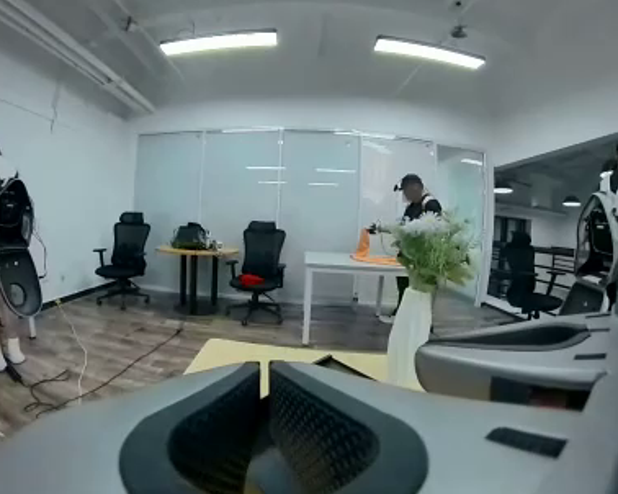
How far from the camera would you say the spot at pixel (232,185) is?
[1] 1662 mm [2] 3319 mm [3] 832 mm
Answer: 2
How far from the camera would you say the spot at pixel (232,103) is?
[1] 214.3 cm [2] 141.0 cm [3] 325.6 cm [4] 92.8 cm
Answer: 3
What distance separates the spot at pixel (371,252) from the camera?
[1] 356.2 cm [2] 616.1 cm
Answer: 1
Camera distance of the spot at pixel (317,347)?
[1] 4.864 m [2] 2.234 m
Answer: 2
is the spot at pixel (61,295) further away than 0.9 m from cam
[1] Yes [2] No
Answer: 1
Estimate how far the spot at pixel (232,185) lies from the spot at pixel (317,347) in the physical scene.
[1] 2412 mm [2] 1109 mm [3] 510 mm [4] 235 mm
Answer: 1
